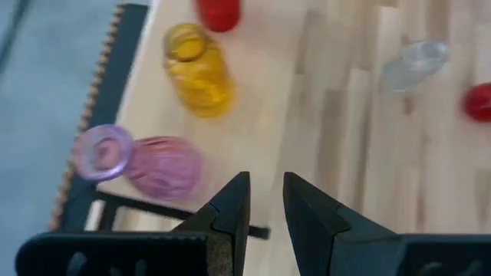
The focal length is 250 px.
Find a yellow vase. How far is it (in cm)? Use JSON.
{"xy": [195, 66], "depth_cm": 21.1}
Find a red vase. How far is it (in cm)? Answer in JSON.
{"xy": [225, 11], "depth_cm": 29.0}
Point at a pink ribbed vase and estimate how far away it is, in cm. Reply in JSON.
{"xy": [159, 162], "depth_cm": 23.8}
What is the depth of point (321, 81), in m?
0.461
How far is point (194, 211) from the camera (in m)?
0.276
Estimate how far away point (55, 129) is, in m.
1.337
